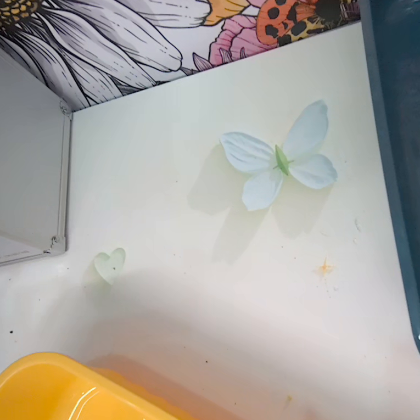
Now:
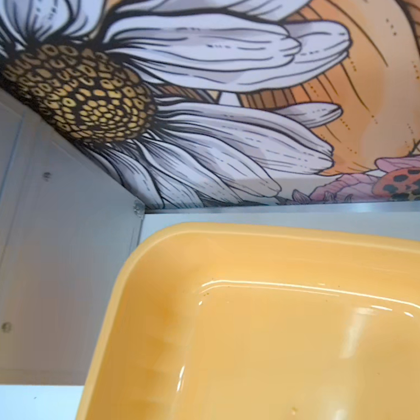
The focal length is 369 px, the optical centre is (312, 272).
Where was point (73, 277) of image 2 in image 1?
[13, 149]
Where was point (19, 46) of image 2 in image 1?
out of view
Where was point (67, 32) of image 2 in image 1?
out of view
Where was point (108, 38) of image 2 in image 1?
out of view
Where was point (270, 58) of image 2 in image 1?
out of view
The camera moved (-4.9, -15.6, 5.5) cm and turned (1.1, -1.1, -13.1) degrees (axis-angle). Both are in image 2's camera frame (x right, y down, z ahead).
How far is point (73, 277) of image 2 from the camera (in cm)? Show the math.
In image 1: (13, 149)
Lens distortion: small, but non-square pixels can throw off triangulation
Estimated depth ≈ 27.9 cm
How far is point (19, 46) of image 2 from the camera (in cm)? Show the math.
In image 1: out of view, so can't triangulate
Estimated depth ≈ 19.7 cm
